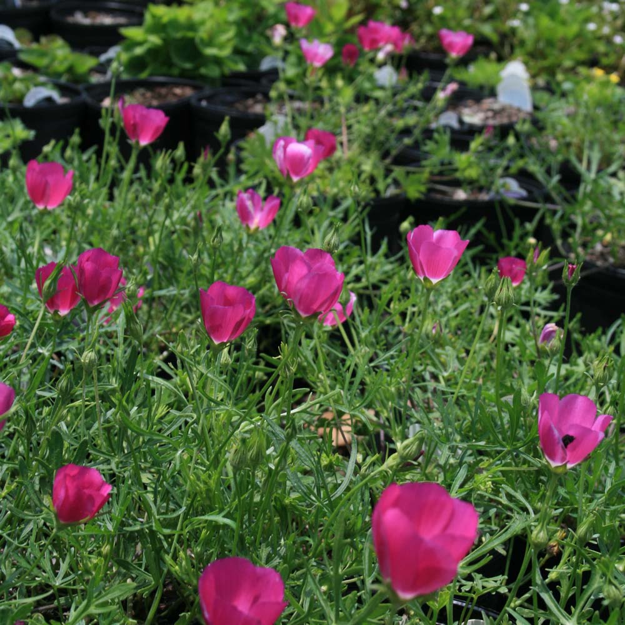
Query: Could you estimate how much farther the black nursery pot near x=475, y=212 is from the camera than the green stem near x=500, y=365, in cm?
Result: 53.1
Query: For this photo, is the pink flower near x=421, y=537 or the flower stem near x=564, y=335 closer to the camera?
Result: pink flower
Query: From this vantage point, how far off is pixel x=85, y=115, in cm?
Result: 158.4
